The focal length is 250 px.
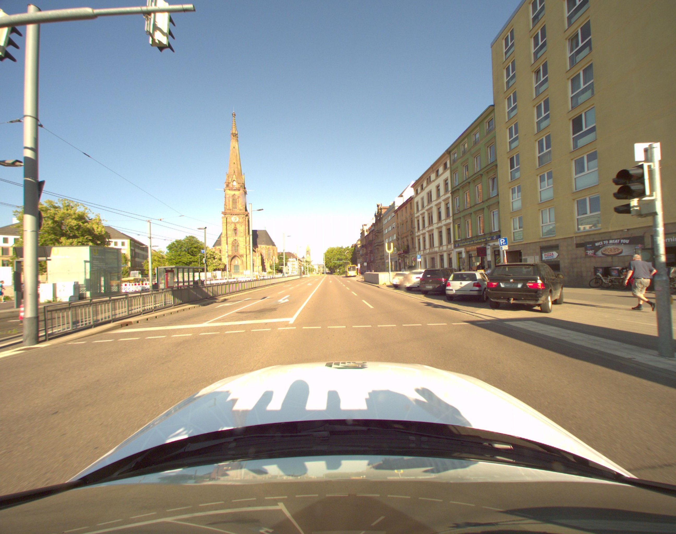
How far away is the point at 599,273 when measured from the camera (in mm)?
14686

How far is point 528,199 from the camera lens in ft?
67.9

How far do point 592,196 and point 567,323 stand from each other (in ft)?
47.3

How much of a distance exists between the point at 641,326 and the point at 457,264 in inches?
1087

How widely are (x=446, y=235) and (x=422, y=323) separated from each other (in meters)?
31.1

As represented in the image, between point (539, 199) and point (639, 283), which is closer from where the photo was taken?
point (639, 283)

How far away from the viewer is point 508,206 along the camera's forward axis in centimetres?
2295

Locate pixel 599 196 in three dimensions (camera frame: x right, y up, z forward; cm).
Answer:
(1550, 409, 1527)

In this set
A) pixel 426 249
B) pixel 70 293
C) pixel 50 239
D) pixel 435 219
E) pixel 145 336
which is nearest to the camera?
pixel 145 336

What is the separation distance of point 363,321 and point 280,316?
306 centimetres

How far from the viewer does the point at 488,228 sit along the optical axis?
26241 millimetres

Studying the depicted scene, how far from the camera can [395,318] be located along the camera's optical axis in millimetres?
8002

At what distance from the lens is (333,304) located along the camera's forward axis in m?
11.9

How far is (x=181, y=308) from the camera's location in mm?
12649

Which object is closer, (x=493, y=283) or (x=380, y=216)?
(x=493, y=283)

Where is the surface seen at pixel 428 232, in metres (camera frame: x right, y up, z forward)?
(13.92, 5.23, 41.29)

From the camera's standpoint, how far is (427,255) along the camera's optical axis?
4262 cm

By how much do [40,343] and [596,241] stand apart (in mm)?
25639

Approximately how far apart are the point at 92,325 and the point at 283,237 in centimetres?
3894

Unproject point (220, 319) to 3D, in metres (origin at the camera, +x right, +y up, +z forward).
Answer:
(-4.49, -1.95, 9.31)

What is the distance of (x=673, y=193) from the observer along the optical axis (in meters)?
12.1

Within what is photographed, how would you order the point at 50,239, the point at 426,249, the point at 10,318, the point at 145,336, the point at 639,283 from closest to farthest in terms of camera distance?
the point at 145,336 → the point at 639,283 → the point at 10,318 → the point at 426,249 → the point at 50,239
